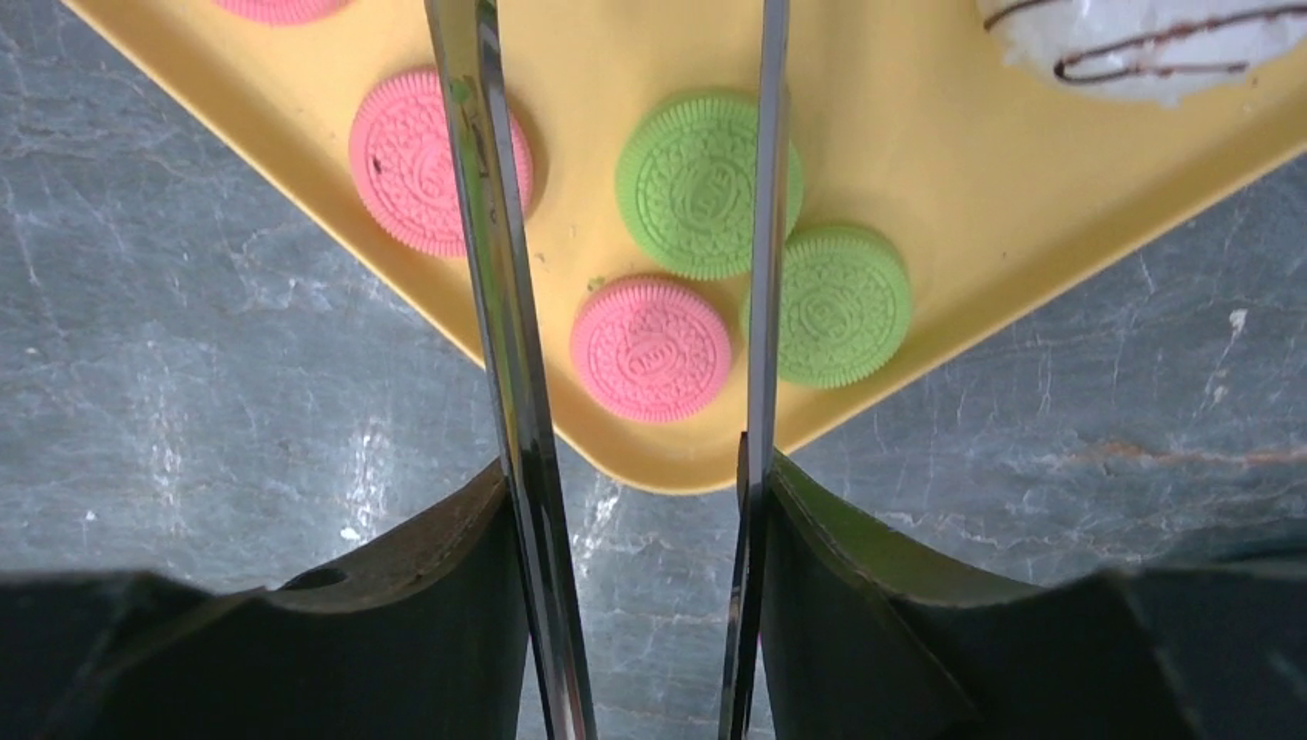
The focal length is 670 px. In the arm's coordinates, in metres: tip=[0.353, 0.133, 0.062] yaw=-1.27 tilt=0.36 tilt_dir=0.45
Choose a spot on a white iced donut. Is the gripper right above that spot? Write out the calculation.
White iced donut: at (1127, 50)
Where the gripper would land: (650, 360)
Offset right in the picture ~ 0.087 m
Offset up in the picture ~ 0.081 m
Picture right, in the arm's axes = (cos(yaw), sin(yaw)) = (cos(-1.27), sin(-1.27)) = (0.296, -0.955)
Picture up, in the arm's axes = (-sin(yaw), cos(yaw)) = (0.955, 0.296)
Move = offset right * picture right + offset up * picture up = 0.087 * (0.296, -0.955) + 0.081 * (0.955, 0.296) = (0.103, -0.059) m
Target = tip + move = (0.353, 0.133) + (0.103, -0.059) = (0.456, 0.074) m
Length of the move = sqrt(0.103**2 + (-0.059)**2) = 0.119 m
Lined up (within 0.02 m)? 0.119 >= 0.02, so no
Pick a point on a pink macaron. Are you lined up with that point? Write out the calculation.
Pink macaron: at (401, 161)
Where the gripper would land: (650, 360)
Offset right in the picture ~ -0.059 m
Offset up in the picture ~ 0.054 m
Picture right, in the arm's axes = (cos(yaw), sin(yaw)) = (cos(-1.27), sin(-1.27)) = (0.296, -0.955)
Picture up, in the arm's axes = (-sin(yaw), cos(yaw)) = (0.955, 0.296)
Move = offset right * picture right + offset up * picture up = -0.059 * (0.296, -0.955) + 0.054 * (0.955, 0.296) = (0.034, 0.072) m
Target = tip + move = (0.353, 0.133) + (0.034, 0.072) = (0.387, 0.205) m
Length of the move = sqrt(0.034**2 + 0.072**2) = 0.080 m
Lined up (within 0.02 m)? 0.080 >= 0.02, so no
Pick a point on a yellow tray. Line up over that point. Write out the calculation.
Yellow tray: at (1014, 178)
Where the gripper would land: (650, 360)
Offset right in the picture ~ 0.089 m
Offset up in the picture ~ 0.050 m
Picture right, in the arm's axes = (cos(yaw), sin(yaw)) = (cos(-1.27), sin(-1.27)) = (0.296, -0.955)
Picture up, in the arm's axes = (-sin(yaw), cos(yaw)) = (0.955, 0.296)
Move = offset right * picture right + offset up * picture up = 0.089 * (0.296, -0.955) + 0.050 * (0.955, 0.296) = (0.074, -0.070) m
Target = tip + move = (0.353, 0.133) + (0.074, -0.070) = (0.427, 0.063) m
Length of the move = sqrt(0.074**2 + (-0.070)**2) = 0.102 m
Lined up to begin with (within 0.02 m)? 0.102 >= 0.02, so no
